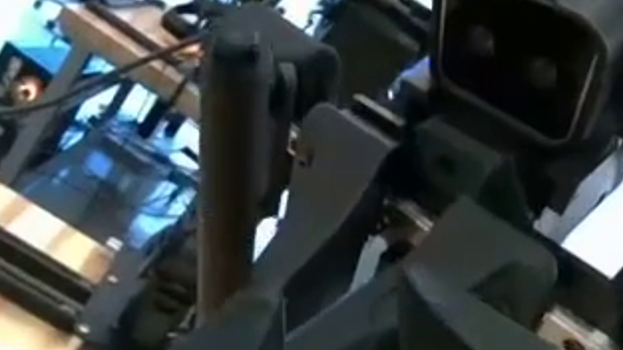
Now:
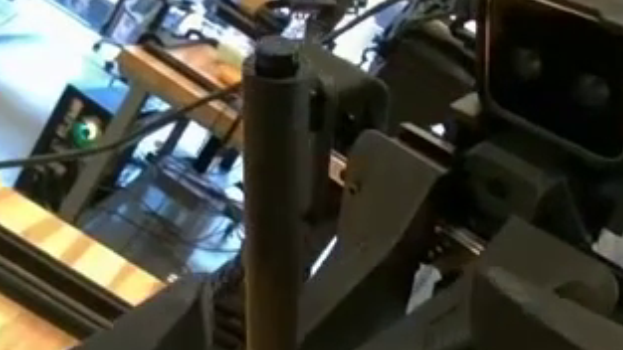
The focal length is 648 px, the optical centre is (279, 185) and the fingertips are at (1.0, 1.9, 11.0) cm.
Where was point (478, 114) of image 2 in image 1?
[430, 89]
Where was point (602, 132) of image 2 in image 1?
[549, 113]
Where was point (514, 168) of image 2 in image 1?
[463, 146]
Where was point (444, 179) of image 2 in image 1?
[394, 154]
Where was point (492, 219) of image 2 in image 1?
[439, 194]
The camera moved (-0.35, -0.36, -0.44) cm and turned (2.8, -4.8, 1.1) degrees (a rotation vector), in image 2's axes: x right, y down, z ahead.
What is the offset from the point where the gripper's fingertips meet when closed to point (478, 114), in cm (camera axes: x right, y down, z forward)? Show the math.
Match in image 1: (430, 89)
Lens distortion: small
Without the rotation = (430, 89) rotated by (-2.8, 4.8, -1.1) degrees = (486, 116)
Shift in x = 486 - 478 = 8 px, too small to triangulate
Depth ~ 18.5 cm
Right of the camera = (x - centre x) * depth / focal length = (478 - 279) * 18.5 / 648 = 5.7 cm
Down from the camera = (y - centre y) * depth / focal length = (114 - 185) * 18.5 / 648 = -2.0 cm
Offset = (right, down, depth) - fingertips = (5.7, -2.0, 18.5) - (1.0, 1.9, 11.0) = (4.7, -3.9, 7.5) cm
Between the fingers? no
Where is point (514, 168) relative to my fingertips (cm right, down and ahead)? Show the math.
Match in image 1: (463, 146)
Lens distortion: small
Without the rotation = (463, 146) rotated by (-2.8, 4.8, -1.1) degrees = (522, 173)
Shift in x = 522 - 514 = 8 px, too small to triangulate
Depth ~ 17.2 cm
Right of the camera = (x - centre x) * depth / focal length = (514 - 279) * 17.2 / 648 = 6.2 cm
Down from the camera = (y - centre y) * depth / focal length = (168 - 185) * 17.2 / 648 = -0.5 cm
Offset = (right, down, depth) - fingertips = (6.2, -0.5, 17.2) - (1.0, 1.9, 11.0) = (5.2, -2.4, 6.2) cm
Between the fingers? no
